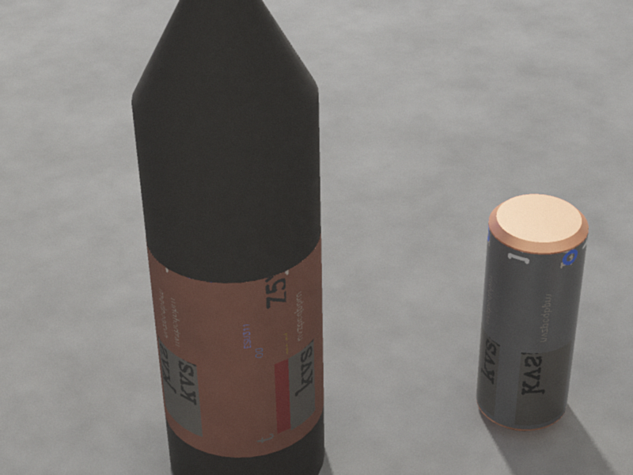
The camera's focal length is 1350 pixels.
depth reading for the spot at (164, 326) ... 68.4cm.
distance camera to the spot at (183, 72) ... 59.9cm.
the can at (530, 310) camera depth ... 72.5cm.
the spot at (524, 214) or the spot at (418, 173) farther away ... The spot at (418, 173).
